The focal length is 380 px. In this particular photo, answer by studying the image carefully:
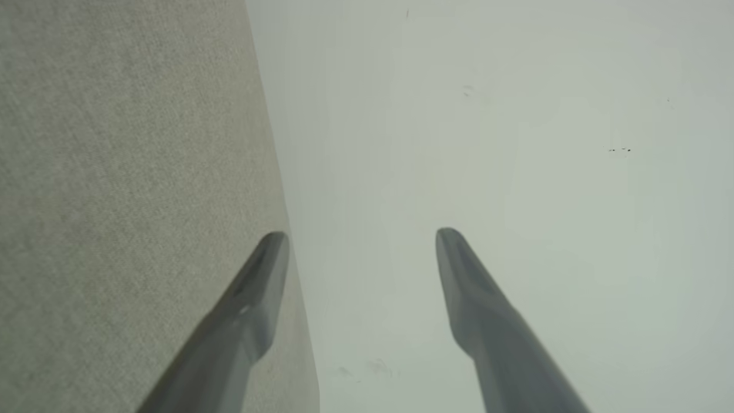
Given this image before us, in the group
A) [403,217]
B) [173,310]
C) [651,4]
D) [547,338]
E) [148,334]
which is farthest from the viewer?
[547,338]

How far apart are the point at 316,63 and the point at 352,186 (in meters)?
0.21

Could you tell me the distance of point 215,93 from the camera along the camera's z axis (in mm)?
261

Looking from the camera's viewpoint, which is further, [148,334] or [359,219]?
[359,219]

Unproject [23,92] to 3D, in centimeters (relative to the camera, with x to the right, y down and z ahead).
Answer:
(-11.7, -3.9, 12.8)

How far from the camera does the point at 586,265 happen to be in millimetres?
744

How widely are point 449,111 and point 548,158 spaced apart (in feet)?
0.63

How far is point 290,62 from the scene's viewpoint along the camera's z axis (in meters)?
0.55

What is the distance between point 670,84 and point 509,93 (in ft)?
0.80

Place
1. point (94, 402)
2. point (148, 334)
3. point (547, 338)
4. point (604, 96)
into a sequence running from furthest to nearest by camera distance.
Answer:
point (547, 338), point (604, 96), point (148, 334), point (94, 402)

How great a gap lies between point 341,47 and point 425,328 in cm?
62.9

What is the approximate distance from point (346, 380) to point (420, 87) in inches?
30.88

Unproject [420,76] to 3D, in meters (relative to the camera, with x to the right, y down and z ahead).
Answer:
(0.077, -0.190, 0.552)

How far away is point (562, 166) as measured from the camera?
0.62m

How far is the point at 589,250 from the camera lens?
72.4 cm

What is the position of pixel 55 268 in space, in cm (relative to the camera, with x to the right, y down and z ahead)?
(-11.7, 2.3, 14.1)

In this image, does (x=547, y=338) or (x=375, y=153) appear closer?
(x=375, y=153)

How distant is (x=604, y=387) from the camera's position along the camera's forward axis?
910mm

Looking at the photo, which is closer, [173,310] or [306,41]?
[173,310]

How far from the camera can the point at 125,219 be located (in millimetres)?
175

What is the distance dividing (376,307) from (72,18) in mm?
756

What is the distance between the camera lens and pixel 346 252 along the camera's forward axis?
2.428 ft

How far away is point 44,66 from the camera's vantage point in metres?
0.14
